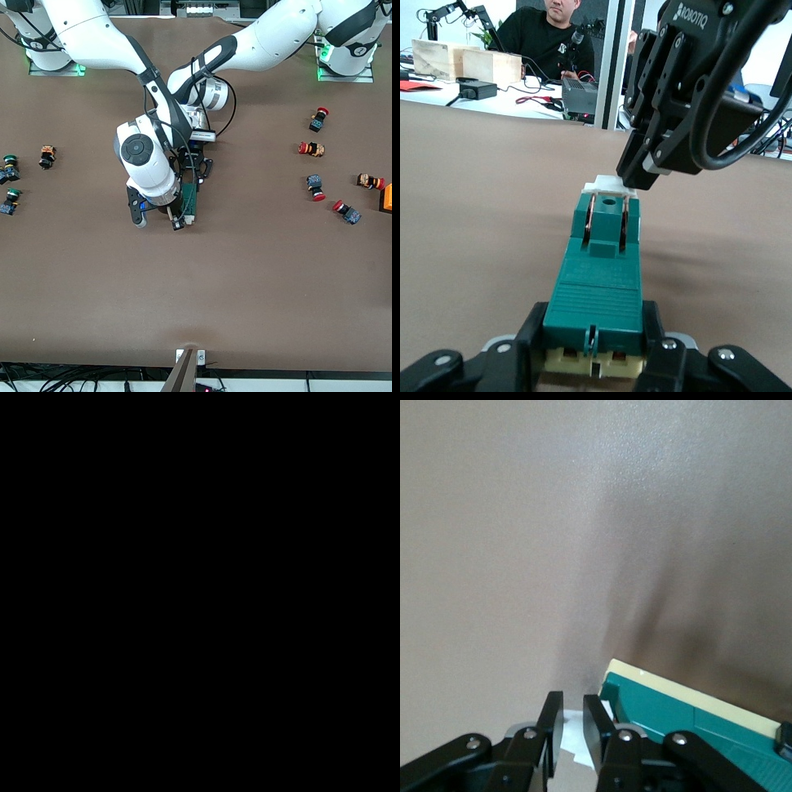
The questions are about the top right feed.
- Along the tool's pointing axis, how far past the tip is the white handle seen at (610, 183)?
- 2.8 in.
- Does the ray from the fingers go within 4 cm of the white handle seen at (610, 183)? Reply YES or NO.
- NO.
